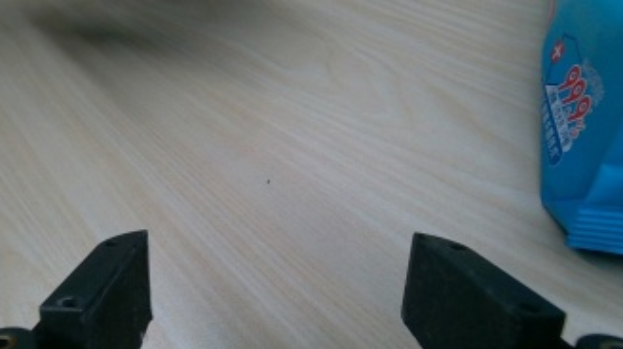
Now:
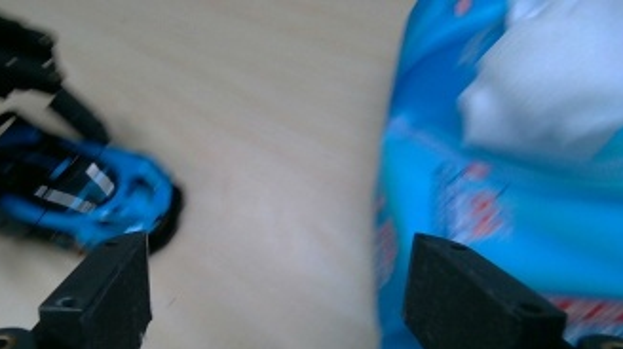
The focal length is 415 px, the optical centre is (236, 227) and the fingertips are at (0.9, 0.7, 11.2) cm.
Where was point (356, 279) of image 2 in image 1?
[511, 156]
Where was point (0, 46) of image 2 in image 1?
out of view
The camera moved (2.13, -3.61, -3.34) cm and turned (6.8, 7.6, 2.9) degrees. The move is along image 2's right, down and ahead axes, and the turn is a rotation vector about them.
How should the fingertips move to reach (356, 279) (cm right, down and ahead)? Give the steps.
Match in image 1: (511, 156)
Lens distortion: small
Without the rotation = (511, 156) rotated by (-6.8, -7.6, -2.9) degrees = (432, 198)
Disparity in y = 198 - 279 = -81 px
Pixels from centre = 198 - 227 = -29 px
Depth = (focal length · move down - pixels from centre · move ahead) / disparity = (415 · (-3.61) - (-29) · (-3.34)) / (-81) = (-1498.15 - 96.86) / (-81) = -1595.01 / (-81) = 19.7 cm
Right of the camera = (x - centre x) · depth / focal length = (356 - 236) · 19.7 / 415 = 5.7 cm
Down from the camera = (y - centre y) · depth / focal length = (279 - 227) · 19.7 / 415 = 2.5 cm
Offset = (right, down, depth) - fingertips = (5.7, 2.5, 19.7) - (0.9, 0.7, 11.2) = (4.8, 1.8, 8.5) cm
Between the fingers? no
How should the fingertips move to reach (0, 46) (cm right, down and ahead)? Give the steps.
Match in image 1: out of view, so can't triangulate
Depth by eye ≈ 22.9 cm
Right of the camera ≈ -13.2 cm
Down from the camera ≈ -10.1 cm
Offset = (right, down, depth) - fingertips = (-13.2, -10.1, 22.9) - (0.9, 0.7, 11.2) = (-14.1, -10.8, 11.7) cm
Between the fingers? no
